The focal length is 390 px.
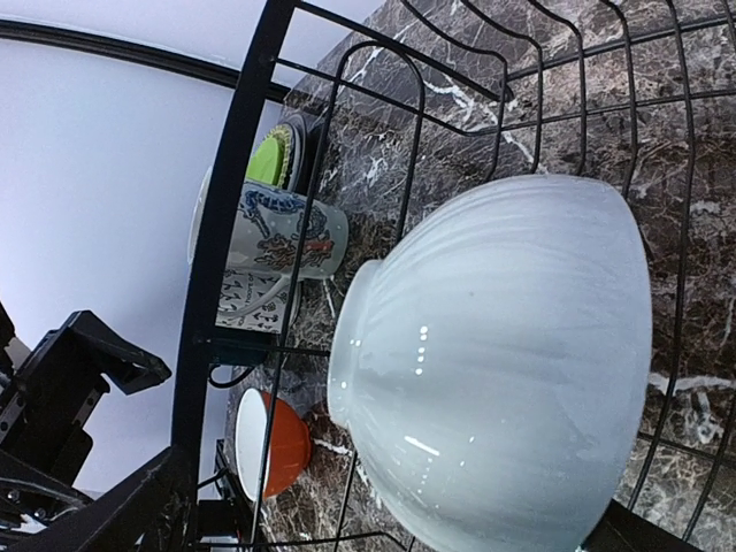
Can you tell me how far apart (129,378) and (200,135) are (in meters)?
0.589

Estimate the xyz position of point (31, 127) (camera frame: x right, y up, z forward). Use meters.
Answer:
(-0.598, 0.275, 0.515)

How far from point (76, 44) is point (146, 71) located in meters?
0.161

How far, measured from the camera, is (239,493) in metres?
0.543

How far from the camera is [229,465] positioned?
625 millimetres

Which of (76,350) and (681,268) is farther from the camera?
(76,350)

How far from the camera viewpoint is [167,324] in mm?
662

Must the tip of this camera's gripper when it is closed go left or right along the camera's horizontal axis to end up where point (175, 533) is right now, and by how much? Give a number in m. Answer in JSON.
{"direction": "left", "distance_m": 0.047}

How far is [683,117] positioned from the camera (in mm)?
124

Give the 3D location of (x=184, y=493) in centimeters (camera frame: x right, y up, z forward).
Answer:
(-4.7, -5.9, 8.9)

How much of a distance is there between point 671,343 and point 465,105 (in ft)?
0.682

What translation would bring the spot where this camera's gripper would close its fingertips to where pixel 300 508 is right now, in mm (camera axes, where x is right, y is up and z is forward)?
(-61, -195, 274)

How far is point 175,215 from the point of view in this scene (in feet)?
2.186

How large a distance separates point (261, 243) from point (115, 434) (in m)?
0.566

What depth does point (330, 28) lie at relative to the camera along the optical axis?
0.519 meters

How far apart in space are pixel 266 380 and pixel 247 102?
42.3cm

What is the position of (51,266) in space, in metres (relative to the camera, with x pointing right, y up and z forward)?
(-0.541, 0.019, 0.552)

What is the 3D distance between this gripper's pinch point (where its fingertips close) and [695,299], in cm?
14.3

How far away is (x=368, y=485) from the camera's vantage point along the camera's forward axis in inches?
10.97

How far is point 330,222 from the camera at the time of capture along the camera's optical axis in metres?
0.366

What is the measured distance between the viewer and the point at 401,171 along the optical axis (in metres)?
0.315

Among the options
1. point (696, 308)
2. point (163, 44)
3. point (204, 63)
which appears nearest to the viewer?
point (696, 308)

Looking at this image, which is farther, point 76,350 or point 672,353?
point 76,350

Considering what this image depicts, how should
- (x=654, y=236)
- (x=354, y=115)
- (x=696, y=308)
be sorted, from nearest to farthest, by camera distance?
1. (x=696, y=308)
2. (x=654, y=236)
3. (x=354, y=115)

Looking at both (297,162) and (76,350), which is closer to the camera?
(76,350)

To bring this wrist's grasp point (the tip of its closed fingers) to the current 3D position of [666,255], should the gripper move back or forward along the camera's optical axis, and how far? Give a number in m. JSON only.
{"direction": "forward", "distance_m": 0.037}

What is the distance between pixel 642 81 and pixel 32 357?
0.381 m
